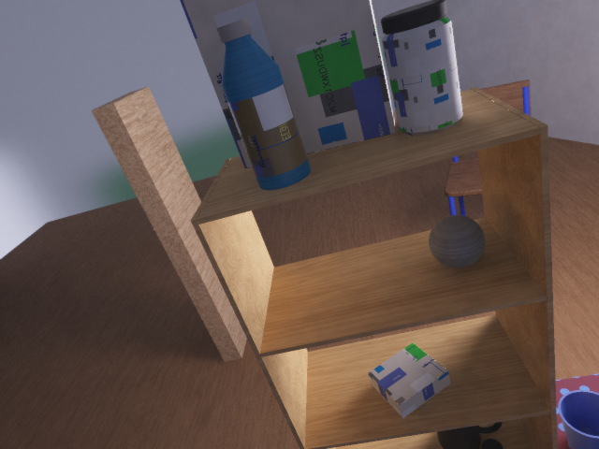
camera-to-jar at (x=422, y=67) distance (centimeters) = 39
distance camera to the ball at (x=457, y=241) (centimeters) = 49
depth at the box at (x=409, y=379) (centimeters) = 60
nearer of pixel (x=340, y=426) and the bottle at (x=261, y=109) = bottle at (x=261, y=109)
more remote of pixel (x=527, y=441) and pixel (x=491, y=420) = pixel (x=527, y=441)
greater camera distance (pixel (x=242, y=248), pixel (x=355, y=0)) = pixel (x=242, y=248)
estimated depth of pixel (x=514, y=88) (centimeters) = 214
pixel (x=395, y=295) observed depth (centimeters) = 52
